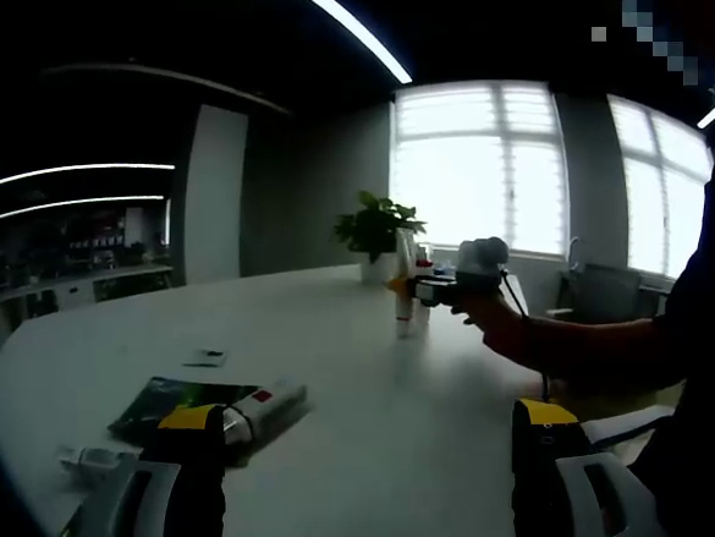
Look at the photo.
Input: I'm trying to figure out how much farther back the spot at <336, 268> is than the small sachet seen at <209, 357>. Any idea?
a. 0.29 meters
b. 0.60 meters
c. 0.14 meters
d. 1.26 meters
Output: d.
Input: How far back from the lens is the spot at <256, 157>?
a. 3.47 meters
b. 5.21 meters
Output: a.
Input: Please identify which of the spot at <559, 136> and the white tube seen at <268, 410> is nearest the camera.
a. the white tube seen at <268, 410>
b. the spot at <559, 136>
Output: a.
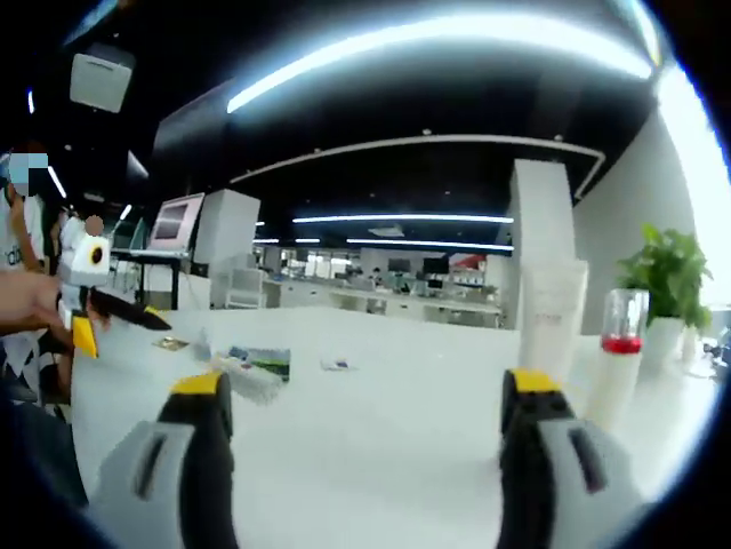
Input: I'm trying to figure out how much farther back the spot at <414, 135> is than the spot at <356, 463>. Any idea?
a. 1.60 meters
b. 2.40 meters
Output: b.
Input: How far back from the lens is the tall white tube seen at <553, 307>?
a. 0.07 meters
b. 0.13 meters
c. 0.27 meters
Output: b.
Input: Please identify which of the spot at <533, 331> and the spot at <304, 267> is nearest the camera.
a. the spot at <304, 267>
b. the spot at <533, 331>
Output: b.
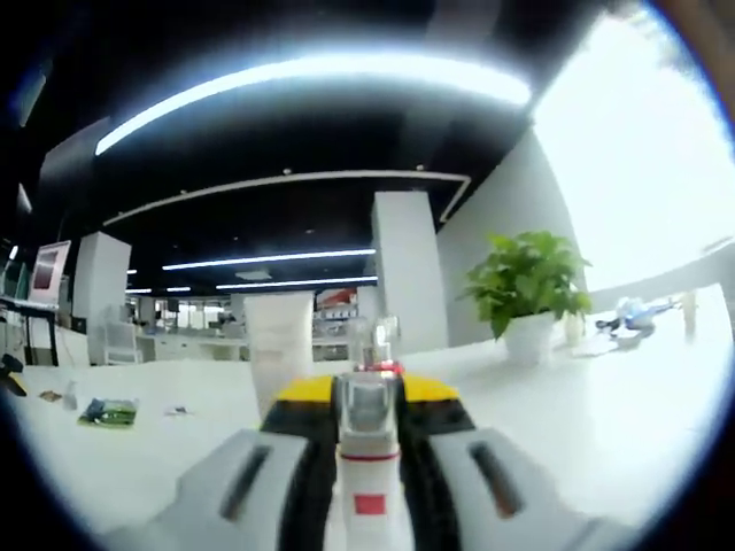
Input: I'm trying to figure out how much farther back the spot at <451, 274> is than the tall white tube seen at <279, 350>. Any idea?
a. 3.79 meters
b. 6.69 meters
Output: a.
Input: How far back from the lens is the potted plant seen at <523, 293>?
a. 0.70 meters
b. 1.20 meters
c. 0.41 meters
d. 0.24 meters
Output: c.
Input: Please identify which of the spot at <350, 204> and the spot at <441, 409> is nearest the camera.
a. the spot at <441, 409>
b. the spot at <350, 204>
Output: a.
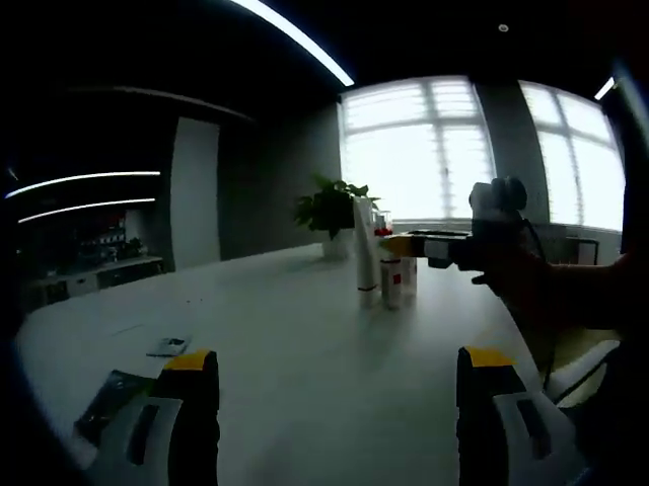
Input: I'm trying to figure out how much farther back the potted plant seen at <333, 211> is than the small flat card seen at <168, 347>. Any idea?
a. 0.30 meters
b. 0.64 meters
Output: b.
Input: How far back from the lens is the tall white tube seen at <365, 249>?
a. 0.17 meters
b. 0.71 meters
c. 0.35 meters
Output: c.
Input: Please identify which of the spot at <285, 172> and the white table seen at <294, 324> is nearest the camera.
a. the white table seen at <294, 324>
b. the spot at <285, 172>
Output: a.
